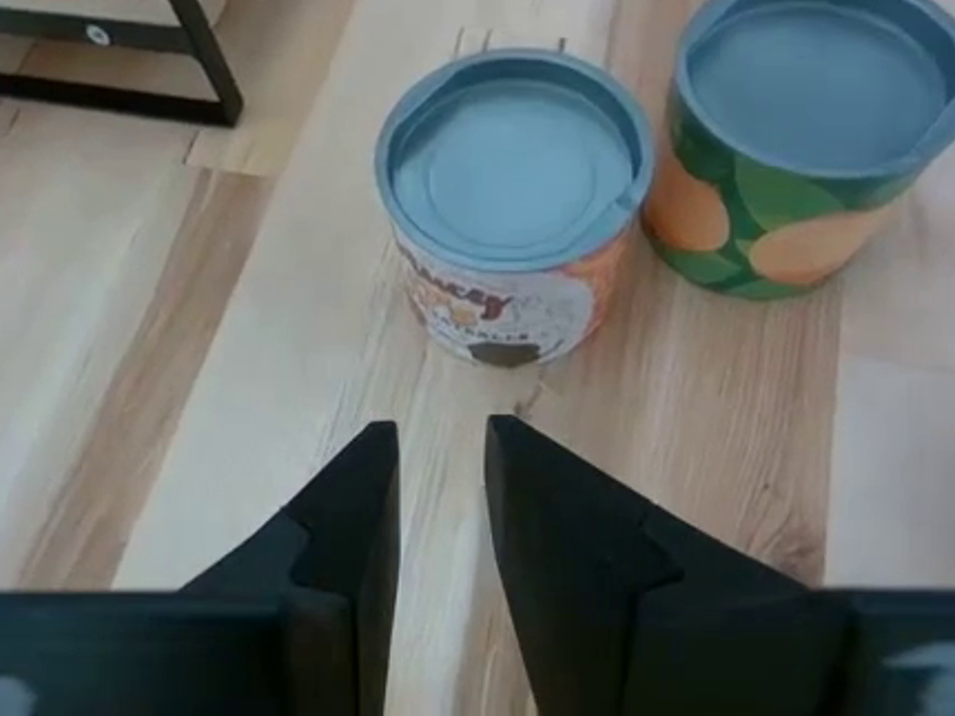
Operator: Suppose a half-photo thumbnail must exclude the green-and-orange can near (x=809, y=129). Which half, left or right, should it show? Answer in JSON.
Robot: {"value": "left"}
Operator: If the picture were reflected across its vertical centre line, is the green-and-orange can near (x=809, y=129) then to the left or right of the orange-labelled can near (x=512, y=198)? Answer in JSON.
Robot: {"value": "left"}
